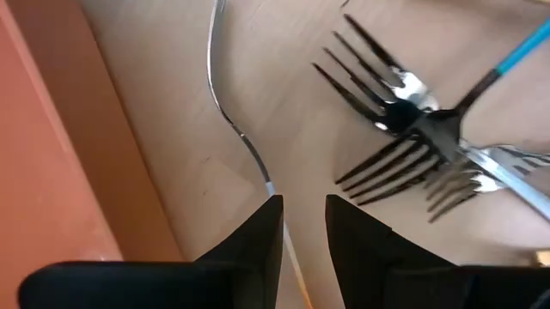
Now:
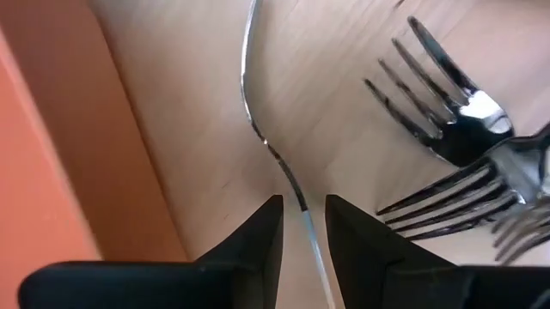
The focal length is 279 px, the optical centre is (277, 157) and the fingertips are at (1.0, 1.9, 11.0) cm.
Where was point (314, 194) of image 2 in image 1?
[278, 167]
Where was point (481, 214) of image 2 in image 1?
[416, 174]
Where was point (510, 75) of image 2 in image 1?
[432, 60]
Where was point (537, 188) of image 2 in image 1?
[456, 149]
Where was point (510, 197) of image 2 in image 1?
[436, 159]
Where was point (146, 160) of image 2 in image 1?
[131, 142]
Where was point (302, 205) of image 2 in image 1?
[265, 177]
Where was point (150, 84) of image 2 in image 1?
[132, 74]
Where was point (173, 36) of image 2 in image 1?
[151, 32]
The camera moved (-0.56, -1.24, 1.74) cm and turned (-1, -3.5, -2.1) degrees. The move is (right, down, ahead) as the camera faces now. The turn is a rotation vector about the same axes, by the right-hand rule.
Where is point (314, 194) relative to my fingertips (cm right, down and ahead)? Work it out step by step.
Same point in image 1: (278, 167)
Lens distortion: small
With the camera's turn undone = (278, 167) rotated by (1, 3.5, 2.1) degrees = (295, 162)
Disparity in y = 162 - 194 = -32 px
Pixels from centre = 162 - 157 = 5 px
Depth = (focal length * move down - pixels from centre * move ahead) / disparity = (279 * (-1.24) - 5 * 1.74) / (-32) = (-345.96 - 8.7) / (-32) = -354.66 / (-32) = 11.1 cm
Right of the camera = (x - centre x) * depth / focal length = (314 - 277) * 11.1 / 279 = 1.5 cm
Down from the camera = (y - centre y) * depth / focal length = (194 - 157) * 11.1 / 279 = 1.5 cm
Offset = (right, down, depth) - fingertips = (1.5, 1.5, 11.1) - (1.0, 1.9, 11.0) = (0.5, -0.4, 0.1) cm
Between the fingers? yes
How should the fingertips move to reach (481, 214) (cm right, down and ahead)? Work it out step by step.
Same point in image 1: (416, 174)
Lens distortion: small
With the camera's turn undone = (416, 174) rotated by (1, 3.5, 2.1) degrees = (437, 175)
Disparity in x = 437 - 481 = -44 px
Pixels from centre = 437 - 277 = 160 px
Depth = (focal length * move right - pixels from centre * move ahead) / disparity = (279 * (-0.56) - 160 * 1.74) / (-44) = (-156.24 - 278.4) / (-44) = -434.64 / (-44) = 9.9 cm
Right of the camera = (x - centre x) * depth / focal length = (481 - 277) * 9.9 / 279 = 7.2 cm
Down from the camera = (y - centre y) * depth / focal length = (214 - 157) * 9.9 / 279 = 2.0 cm
Offset = (right, down, depth) - fingertips = (7.2, 2.0, 9.9) - (1.0, 1.9, 11.0) = (6.2, 0.1, -1.1) cm
Between the fingers? no
